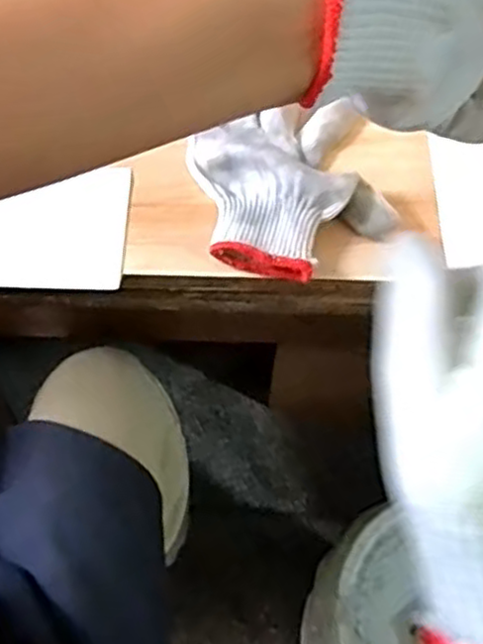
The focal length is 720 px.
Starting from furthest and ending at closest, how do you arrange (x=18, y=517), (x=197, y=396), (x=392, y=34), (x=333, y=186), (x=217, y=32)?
(x=197, y=396) → (x=18, y=517) → (x=333, y=186) → (x=392, y=34) → (x=217, y=32)

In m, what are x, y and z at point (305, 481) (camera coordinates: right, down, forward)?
(0.097, 0.249, 1.240)

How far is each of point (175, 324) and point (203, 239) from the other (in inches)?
8.75

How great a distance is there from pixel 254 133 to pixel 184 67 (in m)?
0.289

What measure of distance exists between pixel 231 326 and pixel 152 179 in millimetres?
221

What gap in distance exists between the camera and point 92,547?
54.5 centimetres

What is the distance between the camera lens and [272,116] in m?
0.530

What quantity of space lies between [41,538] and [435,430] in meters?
0.376

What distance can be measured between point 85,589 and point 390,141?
0.393m

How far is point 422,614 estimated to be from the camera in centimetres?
27.8

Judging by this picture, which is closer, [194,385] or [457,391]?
[457,391]

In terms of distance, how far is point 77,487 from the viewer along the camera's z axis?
56.2cm

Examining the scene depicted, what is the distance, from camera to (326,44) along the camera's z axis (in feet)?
0.868

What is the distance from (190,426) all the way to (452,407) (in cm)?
104.9

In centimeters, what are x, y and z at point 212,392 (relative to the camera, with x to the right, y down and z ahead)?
(-5.6, 11.9, 130.6)

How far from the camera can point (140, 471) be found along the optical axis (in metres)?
0.587

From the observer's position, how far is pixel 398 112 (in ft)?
1.031

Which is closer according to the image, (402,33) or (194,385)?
(402,33)

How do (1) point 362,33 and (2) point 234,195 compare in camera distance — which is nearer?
(1) point 362,33

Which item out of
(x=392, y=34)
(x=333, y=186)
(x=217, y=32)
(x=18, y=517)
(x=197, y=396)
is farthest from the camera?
(x=197, y=396)

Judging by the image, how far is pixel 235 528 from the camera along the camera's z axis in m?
1.196

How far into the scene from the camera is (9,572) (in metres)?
0.535

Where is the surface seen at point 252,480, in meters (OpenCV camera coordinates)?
(0.013, 0.253, 1.250)
